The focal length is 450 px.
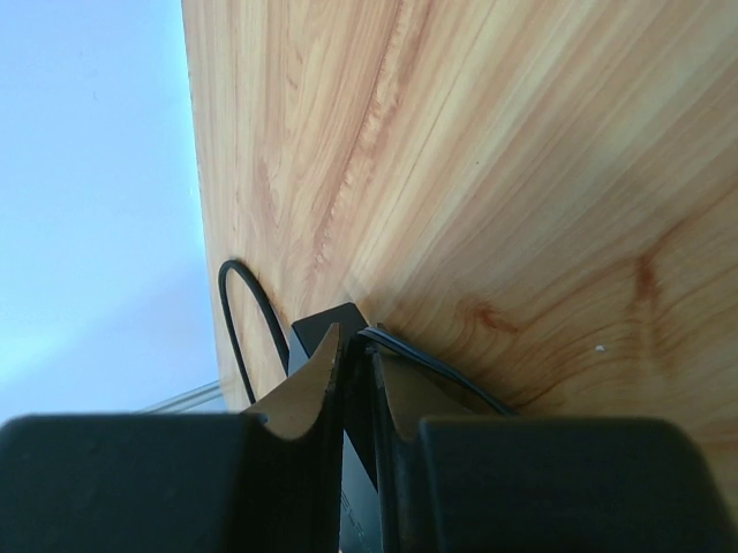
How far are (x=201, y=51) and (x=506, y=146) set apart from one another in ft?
0.80

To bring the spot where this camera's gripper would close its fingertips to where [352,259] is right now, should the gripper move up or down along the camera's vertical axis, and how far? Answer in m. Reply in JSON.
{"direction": "up", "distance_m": 0.025}

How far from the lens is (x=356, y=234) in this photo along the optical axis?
14.9 centimetres

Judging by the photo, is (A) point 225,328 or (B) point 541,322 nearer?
(B) point 541,322

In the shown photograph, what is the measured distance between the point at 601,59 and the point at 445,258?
55 millimetres

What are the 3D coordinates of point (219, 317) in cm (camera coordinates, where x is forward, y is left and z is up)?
(59.2, 19.1, -5.7)

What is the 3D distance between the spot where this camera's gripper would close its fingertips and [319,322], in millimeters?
19

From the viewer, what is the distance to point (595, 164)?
67mm

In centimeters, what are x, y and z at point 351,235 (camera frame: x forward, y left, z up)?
(15.3, 0.4, 1.3)

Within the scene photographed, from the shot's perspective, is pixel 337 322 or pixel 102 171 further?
pixel 102 171

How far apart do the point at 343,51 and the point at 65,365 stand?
67.9 cm

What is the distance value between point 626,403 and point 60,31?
0.34 meters

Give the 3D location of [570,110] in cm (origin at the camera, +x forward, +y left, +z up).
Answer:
(6.8, -3.2, 2.5)

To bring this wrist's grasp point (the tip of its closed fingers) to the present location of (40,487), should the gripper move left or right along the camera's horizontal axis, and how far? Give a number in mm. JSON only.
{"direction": "left", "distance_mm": 21}

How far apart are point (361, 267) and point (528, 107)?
87 millimetres

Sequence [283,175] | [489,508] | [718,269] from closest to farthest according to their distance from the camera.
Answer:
[489,508] < [718,269] < [283,175]

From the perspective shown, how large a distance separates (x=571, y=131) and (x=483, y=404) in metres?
0.07

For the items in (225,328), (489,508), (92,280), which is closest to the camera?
(489,508)

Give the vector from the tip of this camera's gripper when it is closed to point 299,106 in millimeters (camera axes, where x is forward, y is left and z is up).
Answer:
(10, 22, 80)

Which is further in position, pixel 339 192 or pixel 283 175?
pixel 283 175

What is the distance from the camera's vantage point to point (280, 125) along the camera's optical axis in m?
0.18

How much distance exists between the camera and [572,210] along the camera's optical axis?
0.07 meters

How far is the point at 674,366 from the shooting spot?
66 mm

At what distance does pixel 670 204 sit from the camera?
5.9cm

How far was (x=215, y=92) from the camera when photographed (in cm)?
26.0

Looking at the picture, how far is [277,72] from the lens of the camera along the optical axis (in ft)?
0.55

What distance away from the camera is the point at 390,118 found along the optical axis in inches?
4.39
